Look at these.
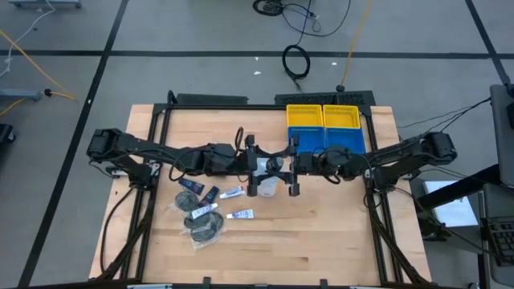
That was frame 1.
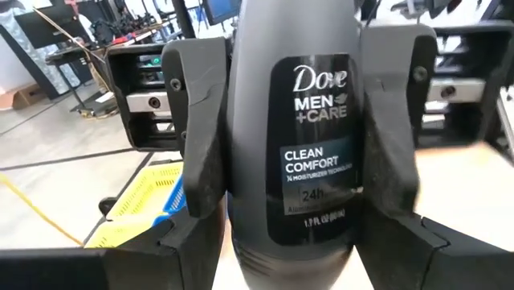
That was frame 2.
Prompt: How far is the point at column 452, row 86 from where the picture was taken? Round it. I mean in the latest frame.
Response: 12 cm.

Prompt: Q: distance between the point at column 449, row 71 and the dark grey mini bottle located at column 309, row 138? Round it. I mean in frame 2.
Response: 10 cm.

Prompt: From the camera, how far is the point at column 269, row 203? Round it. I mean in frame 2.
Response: 8 cm.

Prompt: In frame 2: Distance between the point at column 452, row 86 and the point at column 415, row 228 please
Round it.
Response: 9 cm.

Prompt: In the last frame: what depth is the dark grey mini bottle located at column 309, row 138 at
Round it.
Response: 7 cm.

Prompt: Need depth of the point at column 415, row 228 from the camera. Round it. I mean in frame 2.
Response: 7 cm.

